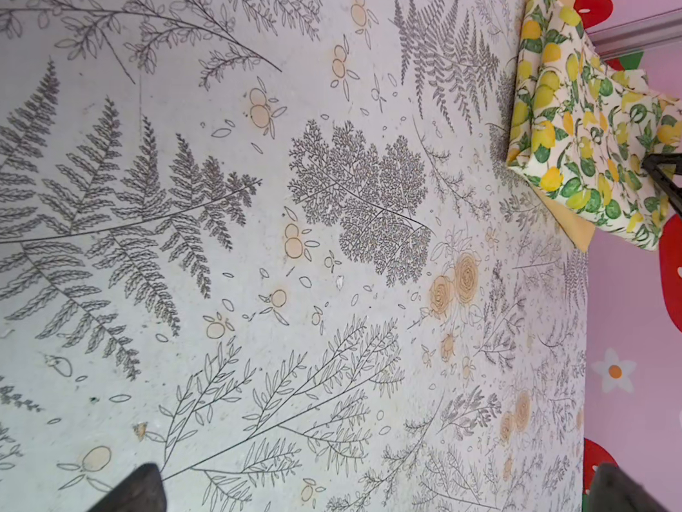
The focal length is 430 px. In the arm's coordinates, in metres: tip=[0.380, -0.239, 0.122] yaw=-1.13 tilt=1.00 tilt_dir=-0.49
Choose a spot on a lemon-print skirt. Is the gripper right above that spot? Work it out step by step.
Lemon-print skirt: pixel (588, 124)
Spot straight below the gripper: (158, 387)
Offset right in the picture ≈ 0.380 m
Offset up in the picture ≈ 0.167 m
Picture right, in the arm's axes = (cos(yaw), sin(yaw)) = (cos(-1.13), sin(-1.13)) = (0.427, -0.904)
Picture up, in the arm's axes = (-sin(yaw), cos(yaw)) = (0.904, 0.427)
Move = offset right × picture right + offset up × picture up = 0.380 × (0.427, -0.904) + 0.167 × (0.904, 0.427) = (0.313, -0.272) m
Target = tip + move = (0.380, -0.239) + (0.313, -0.272) = (0.693, -0.511) m
Length of the move = √(0.313² + (-0.272)²) = 0.415 m
Lined up (within 0.02 m)? 0.415 ≥ 0.02, so no
